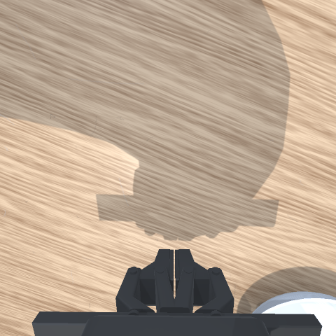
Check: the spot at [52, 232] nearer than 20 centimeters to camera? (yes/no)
Yes

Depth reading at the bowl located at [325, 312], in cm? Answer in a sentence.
The distance between the lens and the bowl located at [325, 312] is 16.3 centimeters.

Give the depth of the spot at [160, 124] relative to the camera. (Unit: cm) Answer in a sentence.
The camera sees the spot at [160, 124] at a depth of 13.0 centimeters.

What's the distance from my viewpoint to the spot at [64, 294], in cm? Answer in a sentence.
The spot at [64, 294] sits 18.4 centimeters from the camera.

